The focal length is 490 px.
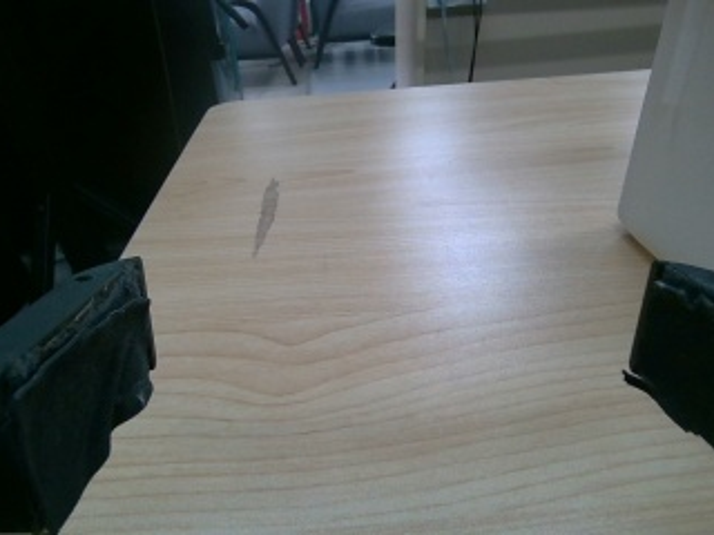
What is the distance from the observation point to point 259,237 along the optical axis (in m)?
0.251

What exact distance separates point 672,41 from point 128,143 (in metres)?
1.114

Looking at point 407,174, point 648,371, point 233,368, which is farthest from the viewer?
point 407,174

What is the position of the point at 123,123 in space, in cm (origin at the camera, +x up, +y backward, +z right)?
(31.9, -105.2, -51.6)

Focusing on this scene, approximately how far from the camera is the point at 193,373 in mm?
173

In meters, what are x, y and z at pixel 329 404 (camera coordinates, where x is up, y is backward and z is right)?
(-0.045, -0.160, -0.009)

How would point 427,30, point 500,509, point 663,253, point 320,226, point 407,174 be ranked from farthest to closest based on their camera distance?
1. point 427,30
2. point 407,174
3. point 320,226
4. point 663,253
5. point 500,509

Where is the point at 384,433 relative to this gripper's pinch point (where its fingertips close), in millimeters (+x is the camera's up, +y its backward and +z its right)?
(-44, -36, 3)

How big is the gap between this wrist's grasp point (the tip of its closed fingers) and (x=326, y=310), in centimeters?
8.9

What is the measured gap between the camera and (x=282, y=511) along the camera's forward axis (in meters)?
0.130

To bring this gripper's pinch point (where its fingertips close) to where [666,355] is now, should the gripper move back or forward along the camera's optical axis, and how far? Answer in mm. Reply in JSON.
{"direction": "back", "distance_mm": 27}

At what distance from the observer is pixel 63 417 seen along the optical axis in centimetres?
6.3

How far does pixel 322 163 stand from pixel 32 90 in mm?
815

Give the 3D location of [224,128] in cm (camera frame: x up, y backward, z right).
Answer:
(11.8, -40.6, -11.2)

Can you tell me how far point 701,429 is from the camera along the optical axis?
8.2 cm

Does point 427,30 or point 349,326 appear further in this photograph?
point 427,30

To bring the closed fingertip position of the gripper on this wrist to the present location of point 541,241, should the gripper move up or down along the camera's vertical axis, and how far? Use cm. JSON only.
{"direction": "up", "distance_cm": 2.0}

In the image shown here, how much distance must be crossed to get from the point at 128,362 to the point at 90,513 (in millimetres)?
80

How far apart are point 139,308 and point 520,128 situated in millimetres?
350

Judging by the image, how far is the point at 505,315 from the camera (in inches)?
7.62

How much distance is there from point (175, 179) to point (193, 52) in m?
0.862

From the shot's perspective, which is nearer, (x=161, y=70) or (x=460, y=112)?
(x=460, y=112)

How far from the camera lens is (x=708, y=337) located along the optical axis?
3.10 inches

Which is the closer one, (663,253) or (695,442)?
(695,442)

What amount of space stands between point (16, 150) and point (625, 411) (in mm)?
1017

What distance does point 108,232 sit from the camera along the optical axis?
1098mm

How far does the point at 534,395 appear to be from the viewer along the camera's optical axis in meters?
0.160
